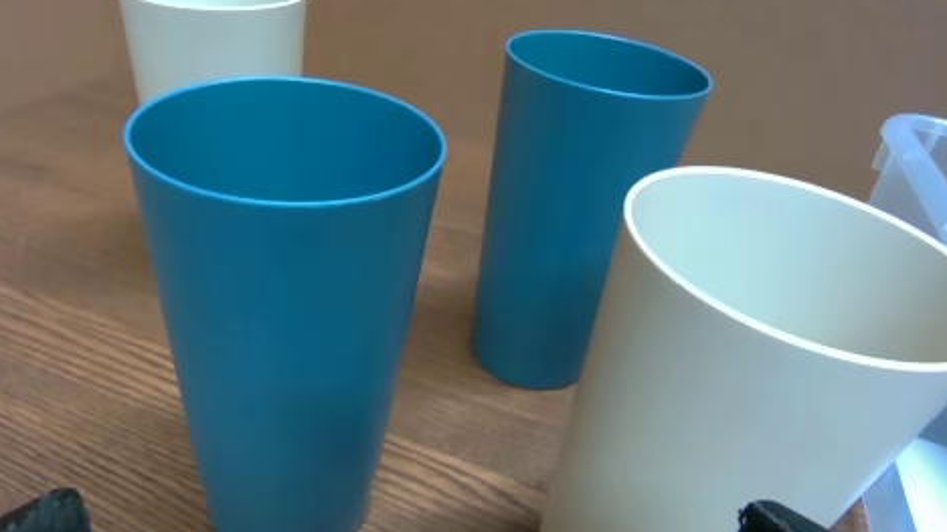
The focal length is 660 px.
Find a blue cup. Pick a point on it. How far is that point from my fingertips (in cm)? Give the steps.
Where the fingertips would meet: at (413, 524), depth ≈ 9.5 cm
Blue cup: at (288, 164), depth ≈ 23.6 cm
Ahead = object depth − fingertip depth = 23.6 − 9.5 = 14.1 cm
Right of the fingertips ≈ -4.6 cm
Down from the fingertips ≈ -7.9 cm
Total distance = √(ahead² + right² + down²) = √(14.1² + (-4.6)² + (-7.9)²) = 16.8 cm
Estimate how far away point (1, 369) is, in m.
0.323
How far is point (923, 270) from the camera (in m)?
0.175
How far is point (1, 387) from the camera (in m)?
0.314
